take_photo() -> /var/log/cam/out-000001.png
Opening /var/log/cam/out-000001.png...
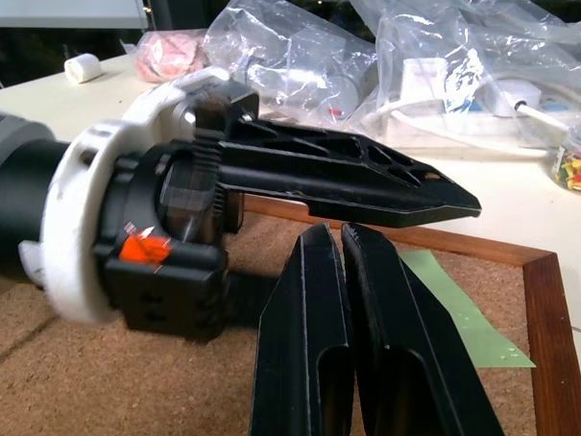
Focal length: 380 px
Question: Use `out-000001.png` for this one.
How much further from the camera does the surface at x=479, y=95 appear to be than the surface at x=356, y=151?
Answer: 0.237 metres.

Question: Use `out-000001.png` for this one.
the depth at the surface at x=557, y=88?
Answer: 0.343 metres.

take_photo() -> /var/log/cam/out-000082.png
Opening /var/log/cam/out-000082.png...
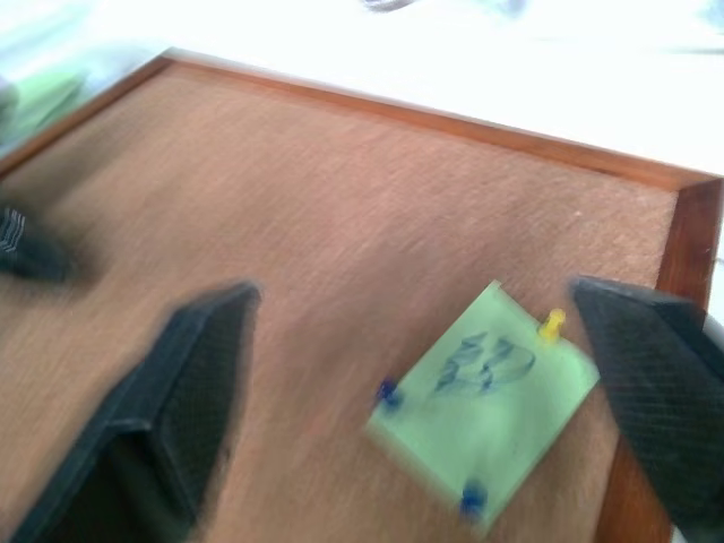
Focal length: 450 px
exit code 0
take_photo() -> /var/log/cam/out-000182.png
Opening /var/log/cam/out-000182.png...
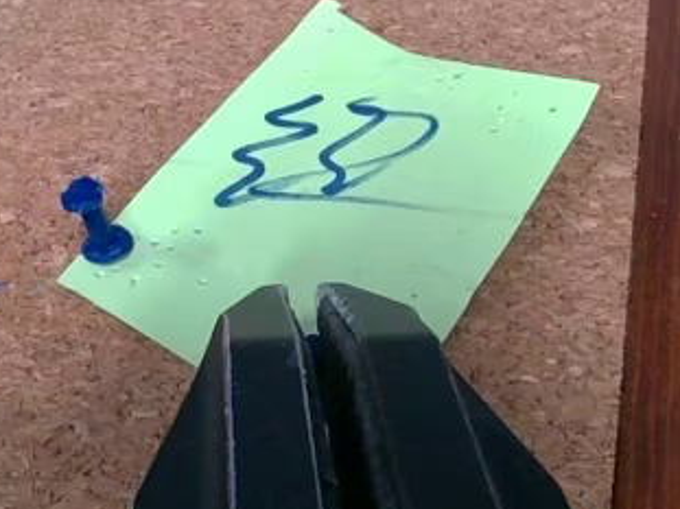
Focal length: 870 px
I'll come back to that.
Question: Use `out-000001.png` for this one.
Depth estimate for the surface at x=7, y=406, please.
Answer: 0.161 metres.

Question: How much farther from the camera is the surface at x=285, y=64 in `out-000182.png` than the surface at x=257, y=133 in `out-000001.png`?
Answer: 0.036 metres.

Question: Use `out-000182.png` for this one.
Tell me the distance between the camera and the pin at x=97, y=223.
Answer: 0.124 metres.

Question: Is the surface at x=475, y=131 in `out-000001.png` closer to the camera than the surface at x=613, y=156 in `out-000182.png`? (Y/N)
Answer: N.

